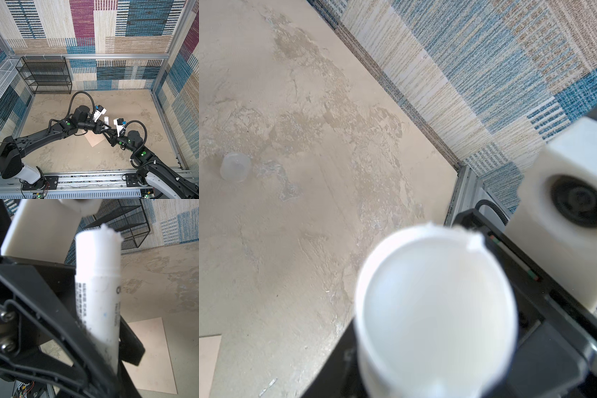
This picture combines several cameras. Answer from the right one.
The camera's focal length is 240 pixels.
Q: Along the approach axis, how far is the small translucent cap near column 234, row 167 ahead of the jaws, in millimetres? Roughly is fine. Leave out the unit.
A: 198
Q: Must the end effector translate rightward to align with the small translucent cap near column 234, row 167?
A: nope
